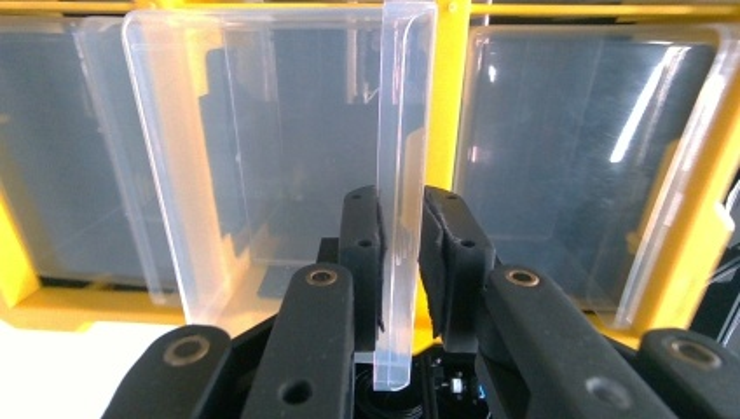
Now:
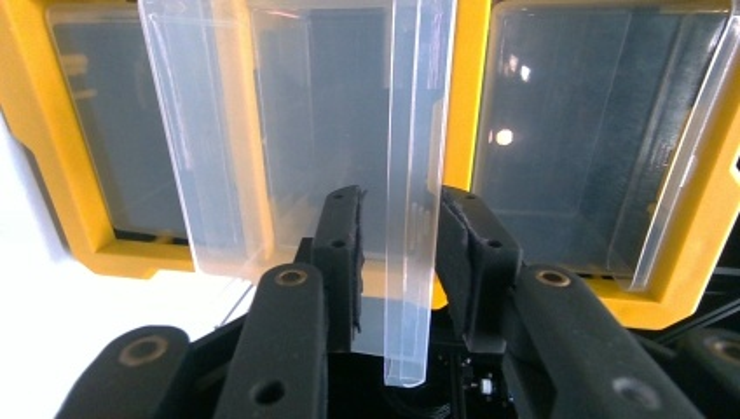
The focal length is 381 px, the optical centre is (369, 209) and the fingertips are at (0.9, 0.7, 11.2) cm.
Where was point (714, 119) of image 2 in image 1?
[702, 153]
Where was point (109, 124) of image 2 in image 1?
[27, 155]
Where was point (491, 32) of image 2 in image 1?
[468, 55]
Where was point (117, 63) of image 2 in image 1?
[38, 82]
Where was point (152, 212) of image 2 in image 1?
[84, 253]
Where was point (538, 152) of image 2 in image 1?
[518, 181]
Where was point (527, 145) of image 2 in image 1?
[507, 173]
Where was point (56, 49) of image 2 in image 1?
out of view
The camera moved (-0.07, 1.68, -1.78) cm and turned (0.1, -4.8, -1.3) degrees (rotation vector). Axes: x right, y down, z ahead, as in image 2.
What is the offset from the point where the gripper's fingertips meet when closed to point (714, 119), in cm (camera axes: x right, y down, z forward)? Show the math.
In image 1: (702, 153)
Lens distortion: small
Without the rotation = (702, 153) rotated by (-0.1, 4.8, 1.3) degrees = (764, 158)
Disparity in x = 764 − 714 = 50 px
Pixels from centre = 764 − 369 = 395 px
Depth = (focal length × move right − pixels from centre × move ahead) / disparity = (381 × (-0.07) − 395 × (-1.78)) / 50 = (-26.67 − (-703.1)) / 50 = 676.43 / 50 = 13.5 cm
Right of the camera ≈ 12.4 cm
Down from the camera ≈ -3.2 cm
From the fingertips = (right, down, depth) − fingertips = (12.4, -3.2, 13.5) − (0.9, 0.7, 11.2) = (11.5, -3.9, 2.3) cm
Between the fingers? no
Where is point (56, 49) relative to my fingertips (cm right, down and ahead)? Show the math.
In image 1: out of view, so can't triangulate
Depth by eye ≈ 16.9 cm
Right of the camera ≈ -14.0 cm
Down from the camera ≈ -7.2 cm
From the fingertips = (right, down, depth) − fingertips = (-14.0, -7.2, 16.9) − (0.9, 0.7, 11.2) = (-14.9, -7.9, 5.7) cm
Between the fingers? no
